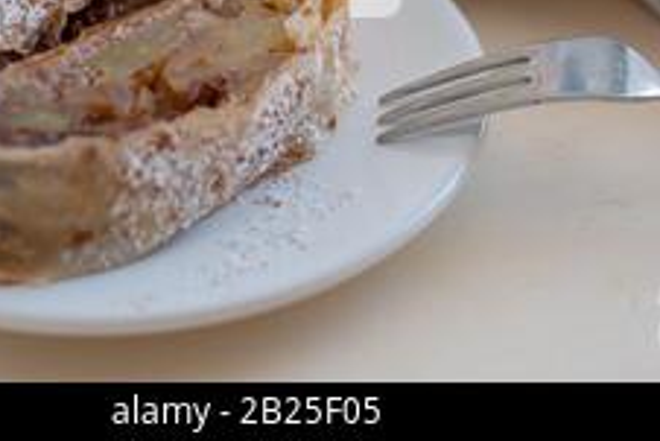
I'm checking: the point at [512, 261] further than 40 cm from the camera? yes
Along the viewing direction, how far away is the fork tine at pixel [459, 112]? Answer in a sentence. In this image, the depth of the fork tine at pixel [459, 112] is roughly 61.3 cm.
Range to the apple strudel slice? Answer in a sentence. The camera's distance to the apple strudel slice comes out to 58.5 cm.
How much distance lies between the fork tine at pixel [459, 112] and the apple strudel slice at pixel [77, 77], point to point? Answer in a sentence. The 3D distance between the fork tine at pixel [459, 112] and the apple strudel slice at pixel [77, 77] comes to 9.3 cm.
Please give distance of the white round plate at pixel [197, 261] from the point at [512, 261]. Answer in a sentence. The white round plate at pixel [197, 261] and the point at [512, 261] are 8.1 cm apart.
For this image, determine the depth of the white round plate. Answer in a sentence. The scene depth at the white round plate is 57.6 cm.
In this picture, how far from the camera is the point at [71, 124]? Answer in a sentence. Along the camera's viewing axis, the point at [71, 124] is 57.4 cm out.
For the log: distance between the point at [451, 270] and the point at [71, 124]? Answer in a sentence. From the point at [451, 270] to the point at [71, 124] it is 9.9 cm.
